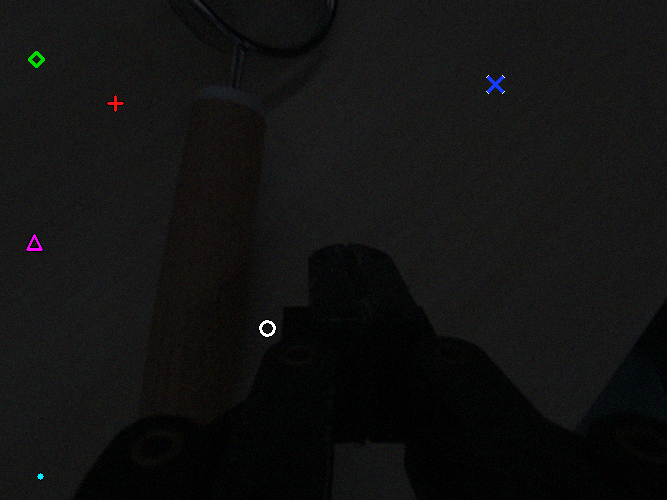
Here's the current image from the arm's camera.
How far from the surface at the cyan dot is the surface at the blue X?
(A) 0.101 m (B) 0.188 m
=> (B)
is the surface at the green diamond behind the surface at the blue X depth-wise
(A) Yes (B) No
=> (B)
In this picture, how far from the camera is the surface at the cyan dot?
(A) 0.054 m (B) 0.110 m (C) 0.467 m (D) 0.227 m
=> (B)
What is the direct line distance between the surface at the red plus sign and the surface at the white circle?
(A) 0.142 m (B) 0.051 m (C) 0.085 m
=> (C)
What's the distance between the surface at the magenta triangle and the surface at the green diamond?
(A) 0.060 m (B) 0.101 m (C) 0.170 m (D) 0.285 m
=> (A)
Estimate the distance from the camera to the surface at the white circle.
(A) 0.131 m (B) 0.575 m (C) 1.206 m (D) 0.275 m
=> (A)
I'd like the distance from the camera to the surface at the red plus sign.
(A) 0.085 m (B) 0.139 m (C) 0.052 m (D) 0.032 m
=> (B)
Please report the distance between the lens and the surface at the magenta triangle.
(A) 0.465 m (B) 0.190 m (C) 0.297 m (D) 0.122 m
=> (D)
